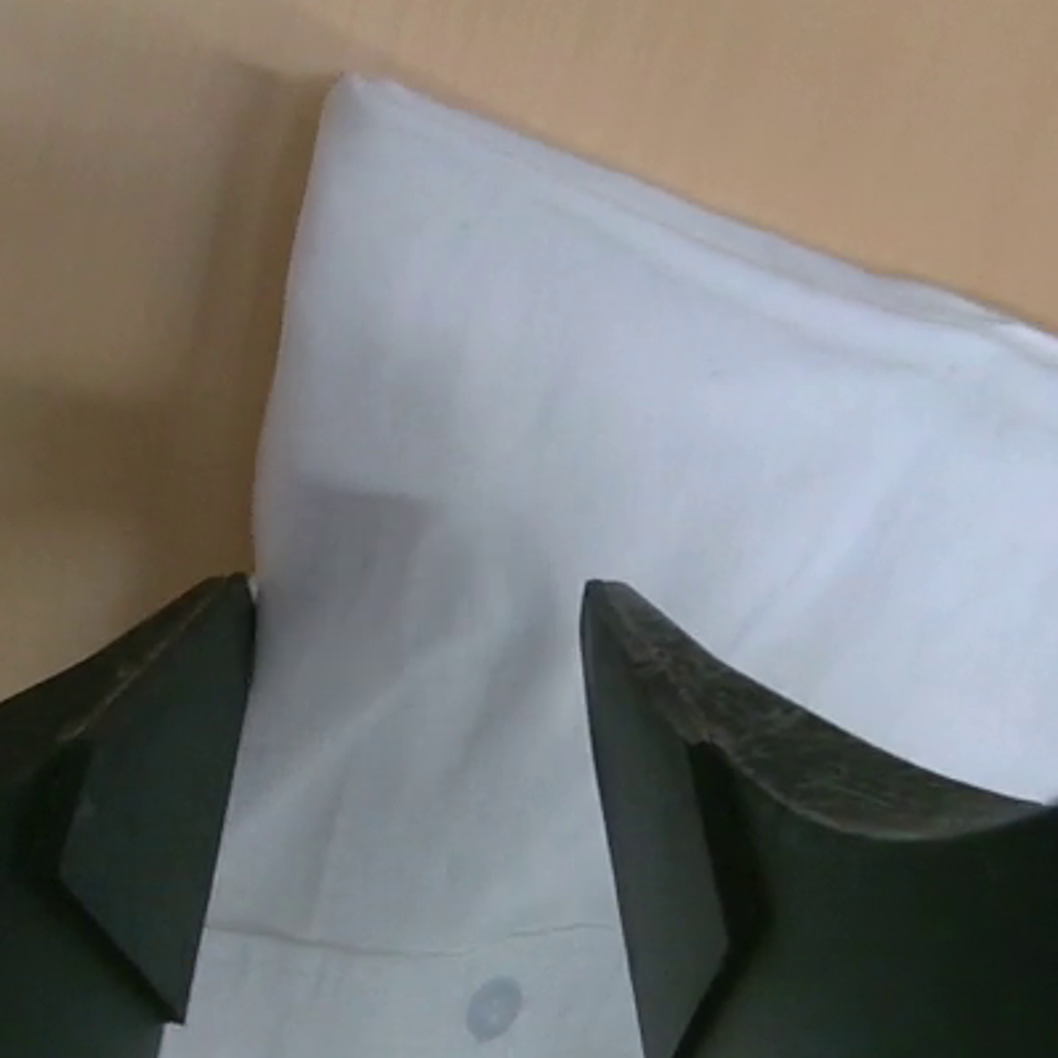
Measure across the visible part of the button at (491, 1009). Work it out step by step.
Real span: about 1.3 cm
Edges: (470, 1031), (517, 984)
Span in pixels = sqrt((517 - 470)^2 + (1031 - 984)^2) = 66 px
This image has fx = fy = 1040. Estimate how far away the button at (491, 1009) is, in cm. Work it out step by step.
Depth = focal length * real span / span in pixels = 1040 * 1.3 / 66 = 20.5 cm
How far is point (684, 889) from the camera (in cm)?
9.0
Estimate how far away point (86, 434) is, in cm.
16.2
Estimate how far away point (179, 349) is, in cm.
16.5
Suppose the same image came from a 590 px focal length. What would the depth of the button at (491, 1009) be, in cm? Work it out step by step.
Depth = focal length * real span / span in pixels = 590 * 1.3 / 66 = 11.6 cm
